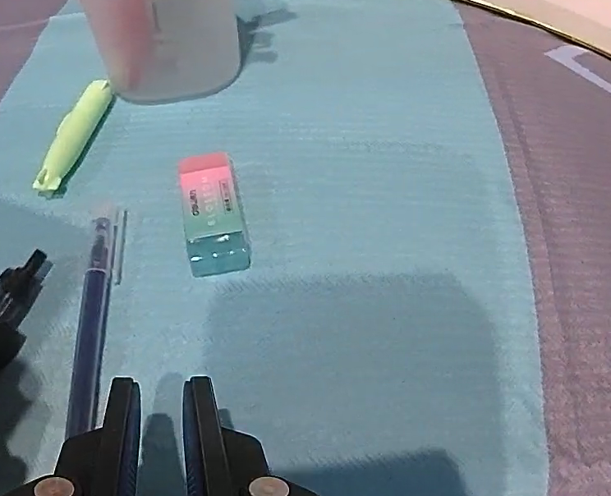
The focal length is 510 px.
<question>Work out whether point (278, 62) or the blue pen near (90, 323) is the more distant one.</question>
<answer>point (278, 62)</answer>
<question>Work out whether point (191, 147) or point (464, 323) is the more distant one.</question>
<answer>point (191, 147)</answer>
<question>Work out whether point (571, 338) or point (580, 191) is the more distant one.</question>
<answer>point (580, 191)</answer>
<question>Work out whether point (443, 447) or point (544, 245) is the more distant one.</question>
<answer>point (544, 245)</answer>
